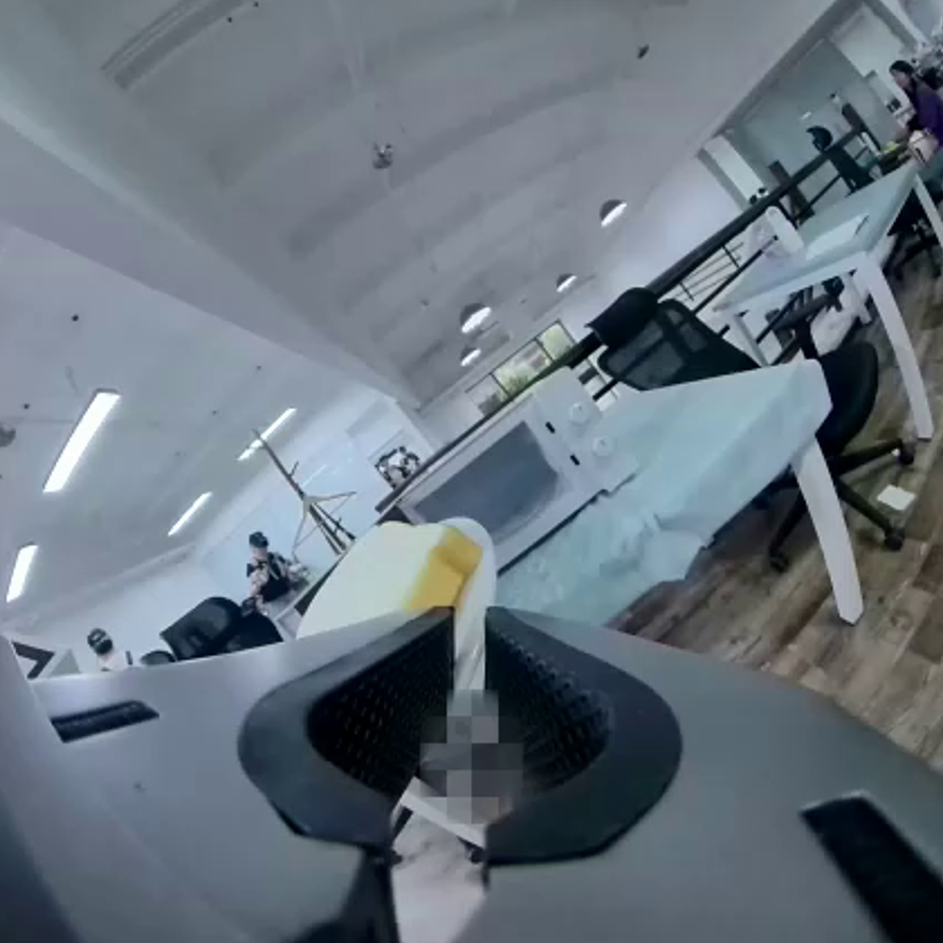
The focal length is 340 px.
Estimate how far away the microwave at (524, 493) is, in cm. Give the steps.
Actual size ~ 23.5 cm
Edge pixels: (481, 432), (549, 530)
Size in pixels = sqrt((549 - 481)**2 + (530 - 432)**2) = 119 px
Depth = focal length * actual size / size in pixels = 340 * 23.5 / 119 = 67.1 cm
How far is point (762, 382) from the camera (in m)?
0.535
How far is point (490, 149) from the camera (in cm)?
311.5
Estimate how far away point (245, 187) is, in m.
1.901
